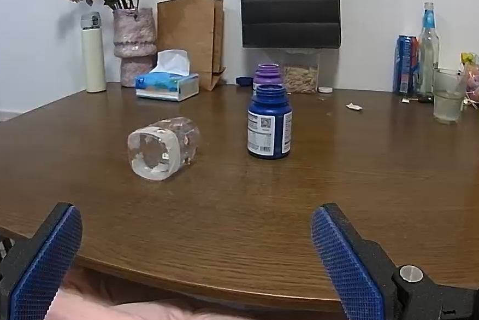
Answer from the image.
Turn this photo 90° to the right: does the purple jar at (267,73) end up below or above the flower vase?

Below.

Suppose a toss meant for the flower vase hit the blue jar at (270,115) instead. Did it go wide to the right or left of the target, as seen by the camera?

Right.

After swapping the positions of the cup and the purple jar at (267,73) in an editor, which side of the cup is the purple jar at (267,73) on, left or right?

Right.

Suppose both were swapped for identical balls at the same spots. Which ball would appear tinier, the flower vase or the blue jar at (270,115)?

The flower vase.

Which horizontal direction in the camera image points from the cup toward the blue jar at (270,115): left or right?

Left.

If the gripper traveled in a straight line from the camera to each object, which trip would be shorter, the blue jar at (270,115) or the flower vase?

The blue jar.

